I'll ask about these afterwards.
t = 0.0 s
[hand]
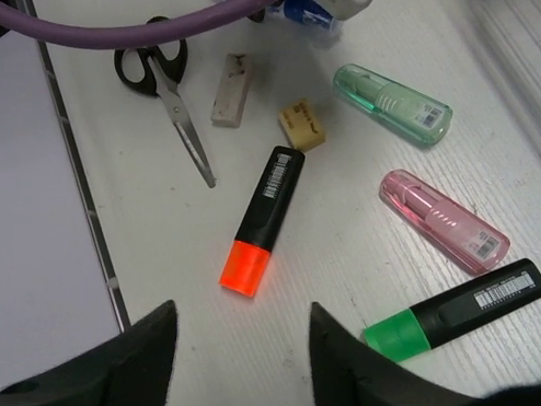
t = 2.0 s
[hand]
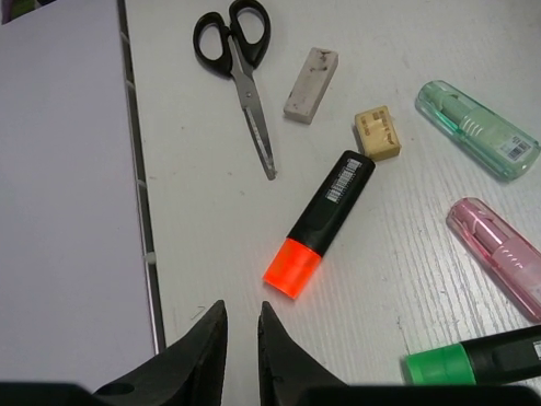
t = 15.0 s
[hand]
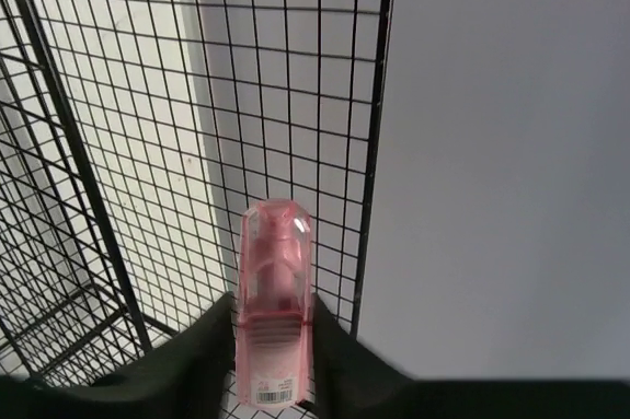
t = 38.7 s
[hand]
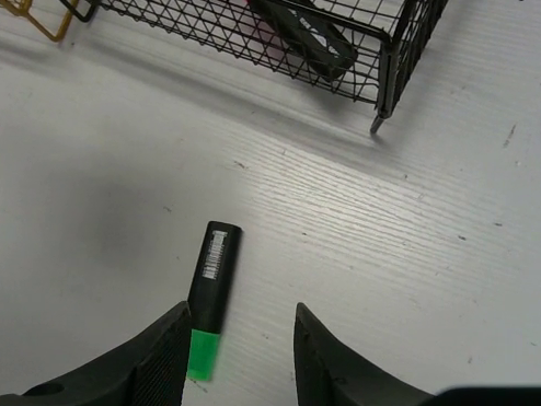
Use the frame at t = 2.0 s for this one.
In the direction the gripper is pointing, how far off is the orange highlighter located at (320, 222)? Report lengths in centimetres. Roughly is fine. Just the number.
11
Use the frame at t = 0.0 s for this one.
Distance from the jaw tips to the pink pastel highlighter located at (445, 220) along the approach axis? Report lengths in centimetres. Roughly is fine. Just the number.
10
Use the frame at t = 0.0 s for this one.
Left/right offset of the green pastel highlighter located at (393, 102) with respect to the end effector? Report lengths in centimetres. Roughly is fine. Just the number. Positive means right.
+9
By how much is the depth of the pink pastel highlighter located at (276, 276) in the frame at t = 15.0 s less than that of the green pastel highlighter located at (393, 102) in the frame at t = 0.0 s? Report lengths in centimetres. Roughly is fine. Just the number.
15
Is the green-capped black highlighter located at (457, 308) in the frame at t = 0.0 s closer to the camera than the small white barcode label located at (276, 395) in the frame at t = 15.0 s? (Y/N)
N.
